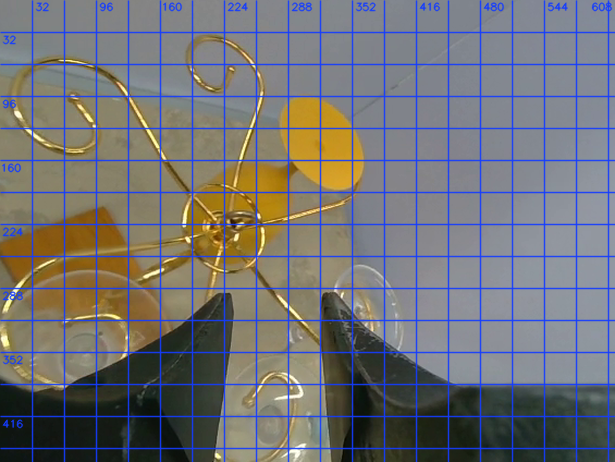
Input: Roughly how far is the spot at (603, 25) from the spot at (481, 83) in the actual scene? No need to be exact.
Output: approximately 165 millimeters
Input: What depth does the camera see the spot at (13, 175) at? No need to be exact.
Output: approximately 476 millimeters
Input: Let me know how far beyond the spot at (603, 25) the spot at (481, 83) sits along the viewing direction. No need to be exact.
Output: approximately 121 millimeters
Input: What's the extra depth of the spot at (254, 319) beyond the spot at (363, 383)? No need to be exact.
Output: approximately 547 millimeters
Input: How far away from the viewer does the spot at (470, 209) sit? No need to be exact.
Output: approximately 681 millimeters
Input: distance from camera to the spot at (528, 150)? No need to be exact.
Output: approximately 617 millimeters
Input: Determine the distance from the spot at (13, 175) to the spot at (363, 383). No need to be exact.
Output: approximately 540 millimeters
